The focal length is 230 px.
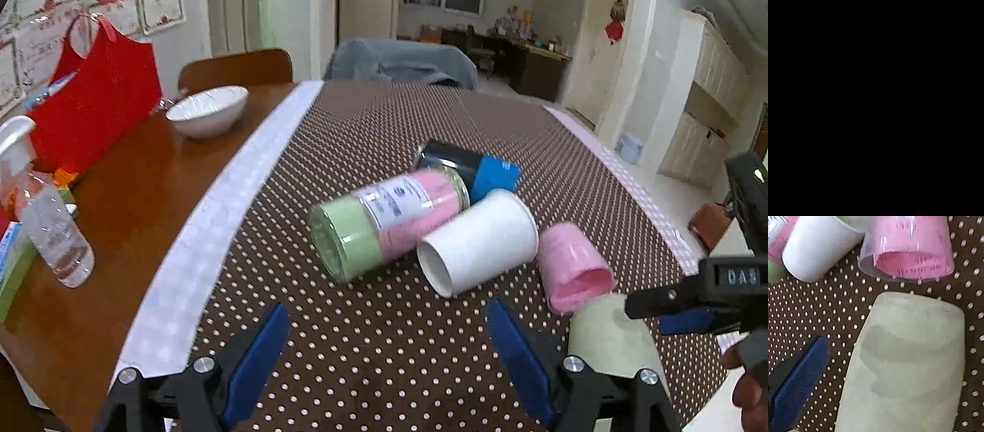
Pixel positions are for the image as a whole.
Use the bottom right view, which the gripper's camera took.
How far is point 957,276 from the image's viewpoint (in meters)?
0.171

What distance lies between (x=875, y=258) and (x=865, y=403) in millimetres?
101

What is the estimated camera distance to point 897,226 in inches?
5.44

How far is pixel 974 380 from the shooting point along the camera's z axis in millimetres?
159

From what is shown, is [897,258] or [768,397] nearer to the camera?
[768,397]

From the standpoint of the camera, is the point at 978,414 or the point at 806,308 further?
the point at 806,308

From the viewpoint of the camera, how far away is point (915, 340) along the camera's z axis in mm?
123

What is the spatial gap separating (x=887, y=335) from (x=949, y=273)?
0.223 ft

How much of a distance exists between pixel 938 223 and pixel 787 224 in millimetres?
167

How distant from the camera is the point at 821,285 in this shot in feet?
0.848

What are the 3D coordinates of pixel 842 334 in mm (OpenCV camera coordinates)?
(-33, 11, 232)

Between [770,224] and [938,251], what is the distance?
199mm

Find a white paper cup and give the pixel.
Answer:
[822,235]

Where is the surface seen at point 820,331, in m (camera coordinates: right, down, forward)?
(-0.061, 0.010, 0.253)

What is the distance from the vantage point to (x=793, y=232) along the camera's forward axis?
20.9 cm

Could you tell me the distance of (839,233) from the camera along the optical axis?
0.607 ft

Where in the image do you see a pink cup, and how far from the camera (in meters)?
(909, 232), 0.134 meters

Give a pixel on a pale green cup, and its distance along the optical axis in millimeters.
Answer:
[905,379], 122 millimeters

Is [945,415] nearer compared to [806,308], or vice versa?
[945,415]

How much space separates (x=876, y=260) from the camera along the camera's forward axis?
170 millimetres
